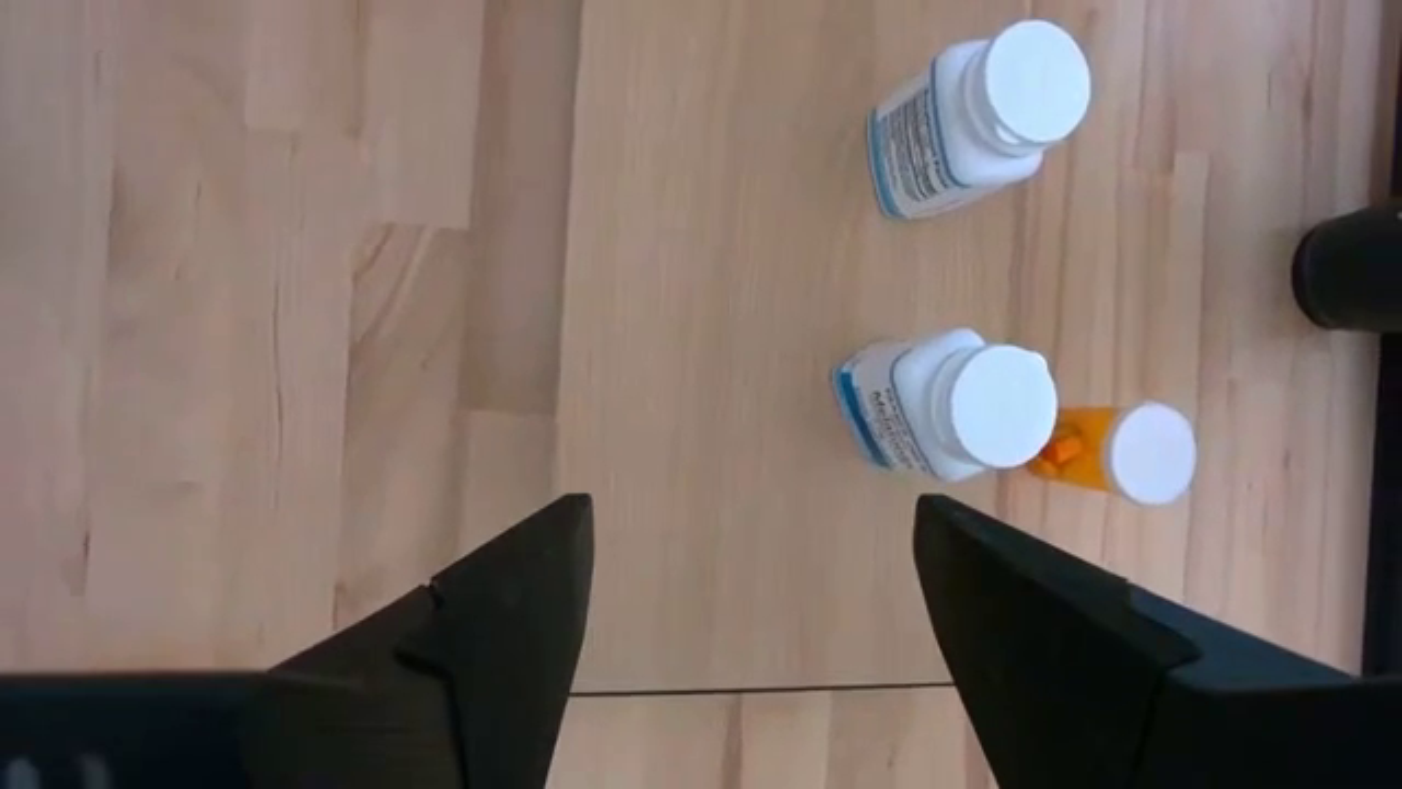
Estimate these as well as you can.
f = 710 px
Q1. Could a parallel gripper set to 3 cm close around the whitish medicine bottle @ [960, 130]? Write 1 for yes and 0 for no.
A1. 0

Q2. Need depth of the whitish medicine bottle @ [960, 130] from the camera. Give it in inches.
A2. 9.5 in.

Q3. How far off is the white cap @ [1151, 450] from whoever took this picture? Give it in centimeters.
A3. 31.1 cm.

